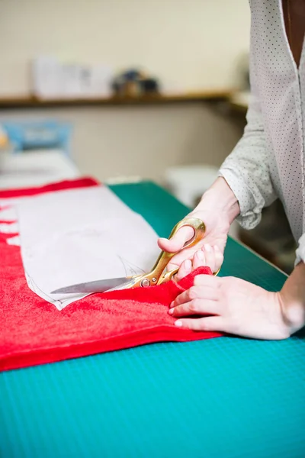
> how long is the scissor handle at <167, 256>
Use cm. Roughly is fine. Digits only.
12
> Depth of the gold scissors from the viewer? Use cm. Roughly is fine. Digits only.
112
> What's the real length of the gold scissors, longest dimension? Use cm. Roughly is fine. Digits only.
23
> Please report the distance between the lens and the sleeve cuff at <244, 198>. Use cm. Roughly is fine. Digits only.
124
